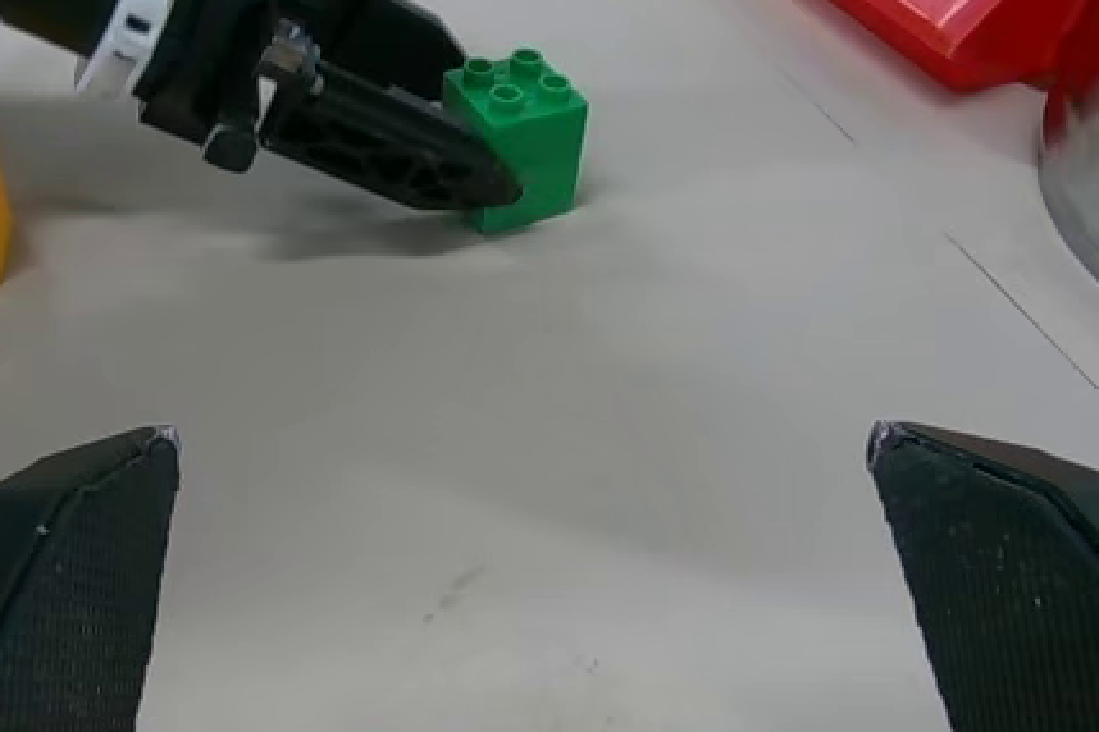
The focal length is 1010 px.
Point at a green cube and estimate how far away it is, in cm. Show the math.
Position in the image: (513, 103)
Endpoints: (505, 59), (542, 219)
Apparent span = √((542 - 505)² + (219 - 59)²) = 164 px
Actual span ≈ 4.6 cm
Distance from the camera = focal length × actual span / apparent span = 1010 × 4.6 / 164 = 28.3 cm
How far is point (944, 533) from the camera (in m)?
0.09
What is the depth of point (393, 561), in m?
0.21
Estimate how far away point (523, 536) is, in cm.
21.7
